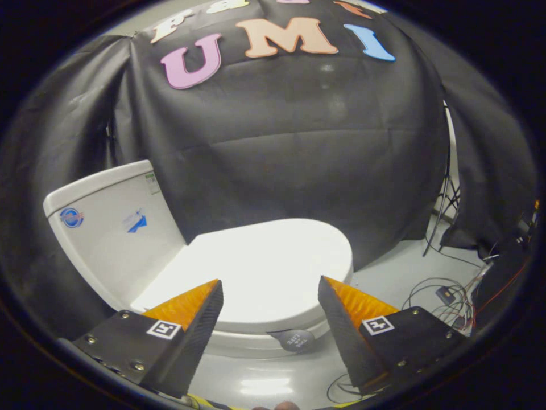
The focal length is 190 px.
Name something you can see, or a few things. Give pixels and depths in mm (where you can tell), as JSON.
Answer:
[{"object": "small dark round tag", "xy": [298, 340]}, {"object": "floor", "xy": [397, 267], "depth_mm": 645}, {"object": "tank", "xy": [113, 228], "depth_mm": 282}, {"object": "closed toilet lid", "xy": [267, 267]}, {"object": "black cloth wall", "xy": [301, 142], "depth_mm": 559}]

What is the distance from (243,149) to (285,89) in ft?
0.914

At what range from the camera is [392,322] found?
2.44 inches

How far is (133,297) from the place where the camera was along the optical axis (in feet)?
0.877

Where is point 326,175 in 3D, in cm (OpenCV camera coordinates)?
(17.4, -11.1, 58.9)

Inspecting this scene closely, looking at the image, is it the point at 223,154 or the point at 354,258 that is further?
the point at 354,258

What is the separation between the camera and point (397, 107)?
0.458 meters

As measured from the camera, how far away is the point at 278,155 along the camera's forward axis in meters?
0.583

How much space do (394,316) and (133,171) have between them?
1.774ft

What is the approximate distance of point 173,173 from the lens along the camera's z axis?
649 millimetres

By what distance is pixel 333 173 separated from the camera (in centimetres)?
58.4

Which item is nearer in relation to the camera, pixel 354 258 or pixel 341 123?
pixel 341 123

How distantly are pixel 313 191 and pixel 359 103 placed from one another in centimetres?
38.8

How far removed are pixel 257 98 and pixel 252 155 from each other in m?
0.225

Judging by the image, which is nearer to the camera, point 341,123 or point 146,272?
point 146,272

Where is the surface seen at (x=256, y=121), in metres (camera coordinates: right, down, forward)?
(-0.054, -0.313, 0.548)

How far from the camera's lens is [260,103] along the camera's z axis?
523 millimetres

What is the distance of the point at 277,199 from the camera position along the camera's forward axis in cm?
63.9
